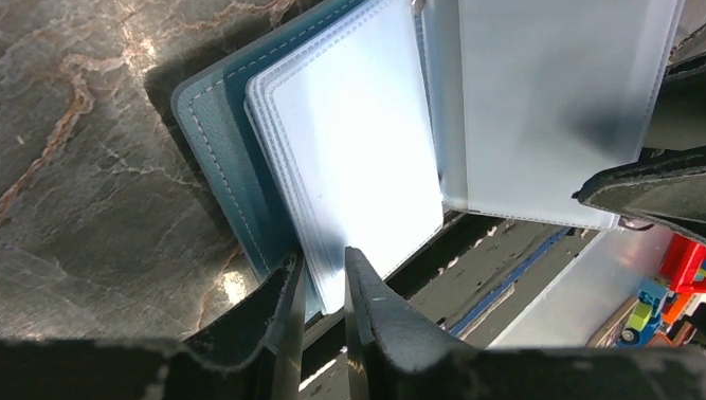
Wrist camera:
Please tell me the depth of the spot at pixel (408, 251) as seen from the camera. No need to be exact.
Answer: 0.18 m
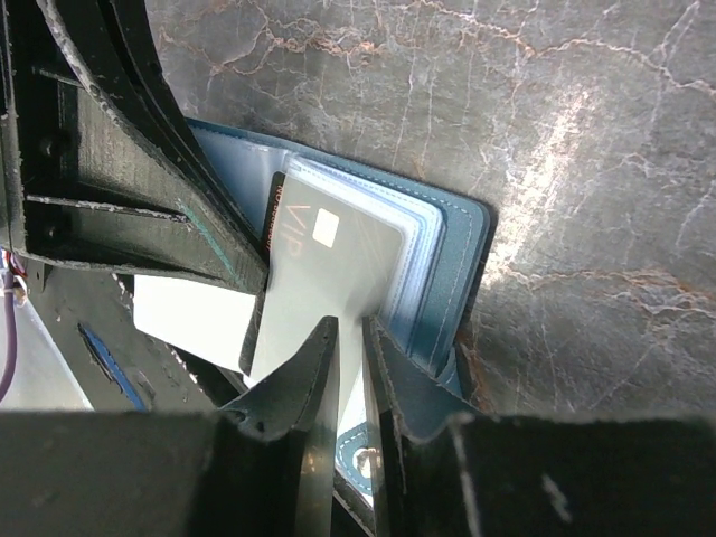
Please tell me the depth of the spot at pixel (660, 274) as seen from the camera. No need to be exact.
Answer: 0.11 m
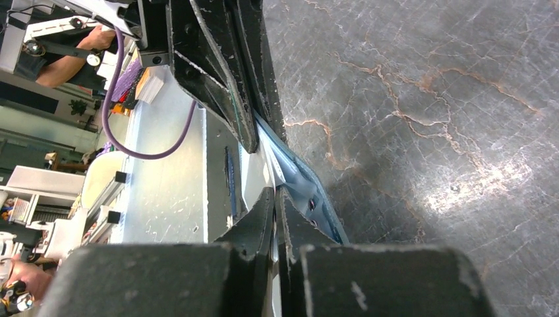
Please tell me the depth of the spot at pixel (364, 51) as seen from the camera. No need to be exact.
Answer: 0.25 m
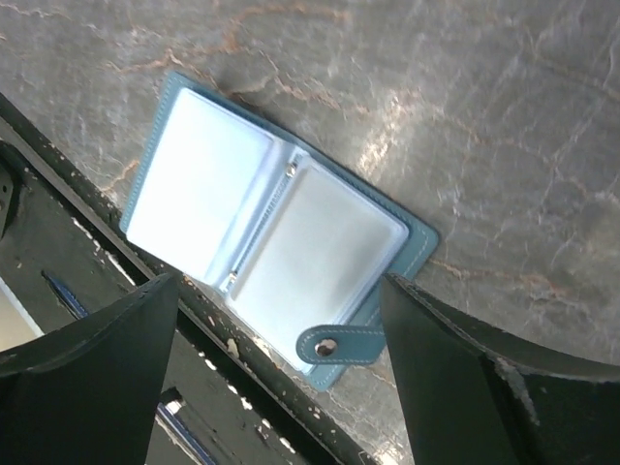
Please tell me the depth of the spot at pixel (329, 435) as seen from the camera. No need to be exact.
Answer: 0.23 m
